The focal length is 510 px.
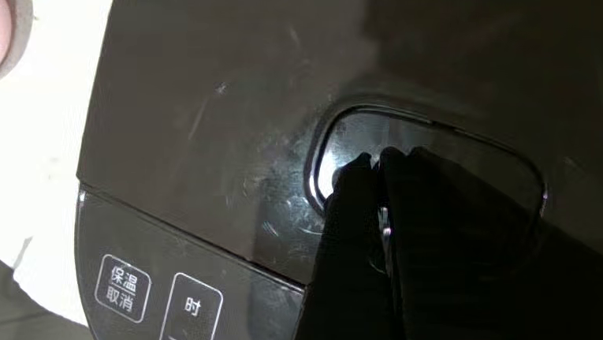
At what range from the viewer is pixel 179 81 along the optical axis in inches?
6.88

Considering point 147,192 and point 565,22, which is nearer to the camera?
point 565,22

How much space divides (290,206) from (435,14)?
6.9cm

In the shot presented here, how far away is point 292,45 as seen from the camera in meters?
0.157

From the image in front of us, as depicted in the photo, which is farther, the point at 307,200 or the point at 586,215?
the point at 307,200

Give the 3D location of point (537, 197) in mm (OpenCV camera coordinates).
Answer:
(61, 7, 125)

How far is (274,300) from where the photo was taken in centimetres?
15.5

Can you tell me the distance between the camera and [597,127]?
120mm

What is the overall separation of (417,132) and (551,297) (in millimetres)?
56

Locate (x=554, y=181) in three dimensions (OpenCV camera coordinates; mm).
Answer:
(64, 3, 123)

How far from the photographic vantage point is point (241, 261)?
161 millimetres

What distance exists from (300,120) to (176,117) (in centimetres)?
4.7

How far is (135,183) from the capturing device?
181mm

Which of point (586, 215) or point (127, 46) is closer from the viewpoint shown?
point (586, 215)

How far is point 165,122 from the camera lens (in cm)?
17.7

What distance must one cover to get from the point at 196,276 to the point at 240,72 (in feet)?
0.224

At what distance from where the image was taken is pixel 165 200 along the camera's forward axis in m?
0.175
